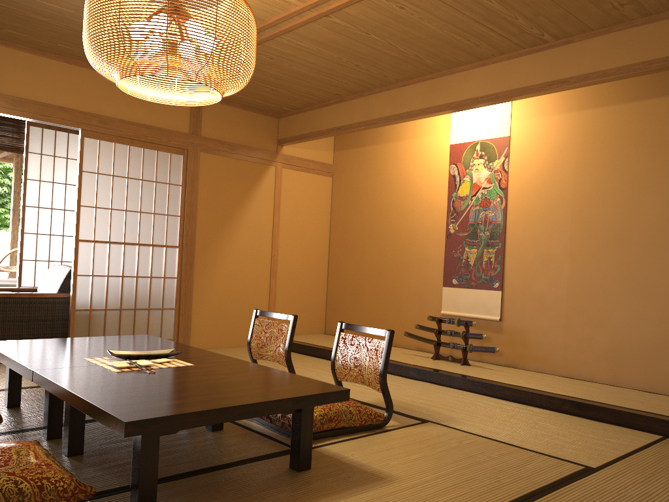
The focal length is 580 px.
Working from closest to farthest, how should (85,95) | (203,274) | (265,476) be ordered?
(265,476) → (85,95) → (203,274)

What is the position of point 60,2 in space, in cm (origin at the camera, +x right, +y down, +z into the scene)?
(-177, -168, 375)

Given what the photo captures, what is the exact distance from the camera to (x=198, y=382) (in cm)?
249

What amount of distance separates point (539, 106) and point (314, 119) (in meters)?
2.14

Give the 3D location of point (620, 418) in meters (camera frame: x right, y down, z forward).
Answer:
(1.75, 0.95, 3.55)

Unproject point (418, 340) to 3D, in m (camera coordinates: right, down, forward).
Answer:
(0.84, 0.78, 5.78)

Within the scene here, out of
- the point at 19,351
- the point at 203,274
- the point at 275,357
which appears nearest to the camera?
the point at 19,351

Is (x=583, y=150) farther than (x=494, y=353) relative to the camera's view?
No

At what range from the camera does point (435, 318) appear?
17.2 ft

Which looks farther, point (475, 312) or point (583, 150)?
point (475, 312)

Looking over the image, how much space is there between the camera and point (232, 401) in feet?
7.13

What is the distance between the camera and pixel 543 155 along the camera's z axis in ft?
16.0

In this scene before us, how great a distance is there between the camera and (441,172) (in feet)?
18.6

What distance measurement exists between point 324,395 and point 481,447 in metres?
1.04

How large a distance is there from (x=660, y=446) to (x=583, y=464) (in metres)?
0.69

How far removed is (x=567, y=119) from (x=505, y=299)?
1.58 meters

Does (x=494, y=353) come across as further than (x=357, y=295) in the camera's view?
No

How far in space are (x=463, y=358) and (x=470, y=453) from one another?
2.20 metres

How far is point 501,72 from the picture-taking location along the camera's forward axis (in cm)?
427

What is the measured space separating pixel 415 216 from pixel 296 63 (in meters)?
2.01

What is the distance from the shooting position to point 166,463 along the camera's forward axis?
8.16 ft

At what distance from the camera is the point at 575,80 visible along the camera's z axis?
385 centimetres

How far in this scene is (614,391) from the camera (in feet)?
13.6
